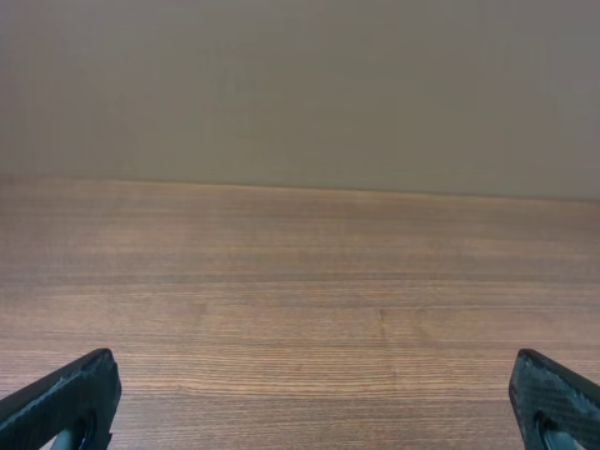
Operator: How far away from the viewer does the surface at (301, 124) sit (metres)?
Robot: ~0.580 metres
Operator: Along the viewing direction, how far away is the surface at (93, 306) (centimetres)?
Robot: ~37.1 centimetres
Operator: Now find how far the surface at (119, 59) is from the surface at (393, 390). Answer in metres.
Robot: ~0.512 metres
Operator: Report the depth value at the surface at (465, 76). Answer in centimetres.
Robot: ~54.6 centimetres
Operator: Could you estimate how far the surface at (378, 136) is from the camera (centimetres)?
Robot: ~59.0 centimetres
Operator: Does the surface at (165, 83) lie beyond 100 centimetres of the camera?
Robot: nope
